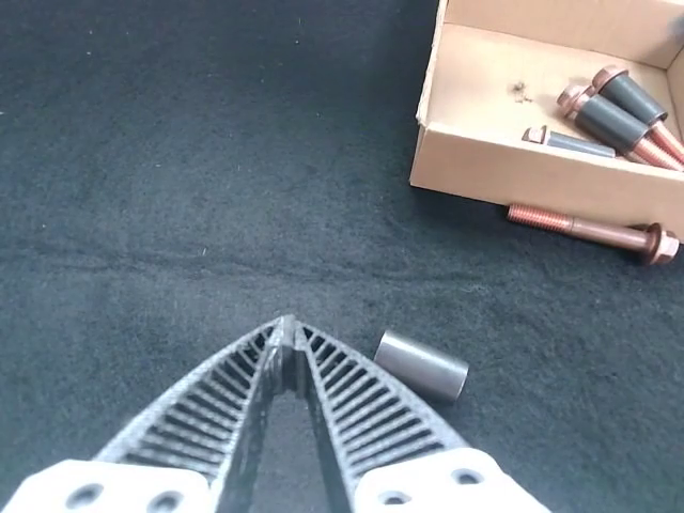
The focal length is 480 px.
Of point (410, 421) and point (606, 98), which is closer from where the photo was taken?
point (410, 421)

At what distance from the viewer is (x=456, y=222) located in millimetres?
231

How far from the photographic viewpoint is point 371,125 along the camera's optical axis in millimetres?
261

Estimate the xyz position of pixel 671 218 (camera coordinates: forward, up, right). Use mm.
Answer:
(223, 14, 156)

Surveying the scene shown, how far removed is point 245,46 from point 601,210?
0.21 metres

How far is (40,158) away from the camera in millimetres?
232

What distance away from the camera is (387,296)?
0.20 m

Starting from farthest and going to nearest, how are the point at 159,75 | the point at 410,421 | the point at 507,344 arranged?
the point at 159,75 → the point at 507,344 → the point at 410,421

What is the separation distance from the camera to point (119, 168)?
23.3 centimetres

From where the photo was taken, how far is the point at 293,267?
0.686 feet

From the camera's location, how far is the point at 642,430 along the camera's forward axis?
0.606 feet

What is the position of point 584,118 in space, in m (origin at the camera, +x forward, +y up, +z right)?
(0.274, 0.074, 0.142)

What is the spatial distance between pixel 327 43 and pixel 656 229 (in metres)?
0.20

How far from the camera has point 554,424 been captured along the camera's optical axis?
18.2cm

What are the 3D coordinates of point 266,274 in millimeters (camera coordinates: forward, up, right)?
(206, -10, -27)

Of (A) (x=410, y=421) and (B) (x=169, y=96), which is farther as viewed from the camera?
(B) (x=169, y=96)

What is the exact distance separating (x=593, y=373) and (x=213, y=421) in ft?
0.55

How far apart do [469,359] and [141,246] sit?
14.5 centimetres

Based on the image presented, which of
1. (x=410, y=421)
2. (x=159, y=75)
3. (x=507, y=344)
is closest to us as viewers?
(x=410, y=421)

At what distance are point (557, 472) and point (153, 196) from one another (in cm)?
20.0

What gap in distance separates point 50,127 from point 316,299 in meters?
0.16

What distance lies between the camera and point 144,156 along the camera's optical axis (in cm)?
23.8

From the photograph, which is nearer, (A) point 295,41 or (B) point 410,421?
(B) point 410,421
